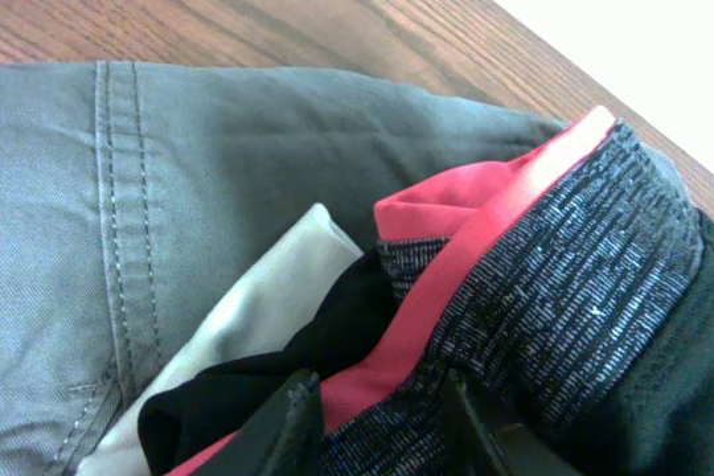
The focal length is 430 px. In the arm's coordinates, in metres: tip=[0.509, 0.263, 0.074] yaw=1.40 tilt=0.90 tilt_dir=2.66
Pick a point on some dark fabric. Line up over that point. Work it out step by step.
Dark fabric: pixel (700, 415)
Going straight down, the gripper lands at: (379, 390)
Error right in the image ≈ 0.064 m
Error up in the image ≈ -0.005 m
Image right, in the arm's axes = (cos(yaw), sin(yaw)) = (cos(1.40), sin(1.40)) = (0.170, 0.985)
Image up, in the arm's axes = (-sin(yaw), cos(yaw)) = (-0.985, 0.170)
Move = error right * image right + error up * image up = 0.064 * (0.170, 0.985) + (-0.005) * (-0.985, 0.170) = (0.016, 0.062) m
Goal = tip + move = (0.509, 0.263) + (0.016, 0.062) = (0.525, 0.325) m
Distance to move = sqrt(0.016^2 + 0.062^2) = 0.064 m
Already lined up (within 0.02 m)? 0.064 >= 0.02, so no
